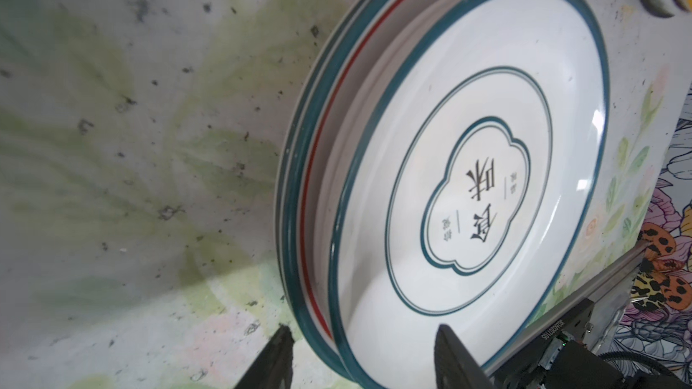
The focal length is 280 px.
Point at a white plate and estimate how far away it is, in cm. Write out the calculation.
Pixel: (496, 91)
Opposite edges: (337, 346), (598, 29)
Size in the image = sqrt((598 - 337)^2 + (346 - 29)^2) = 411 px
Actual size ≈ 17.0 cm
Distance = focal length * actual size / size in the image = 280 * 17.0 / 411 = 11.6 cm
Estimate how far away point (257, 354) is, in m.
0.13
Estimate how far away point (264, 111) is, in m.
0.10
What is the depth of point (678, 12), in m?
0.15
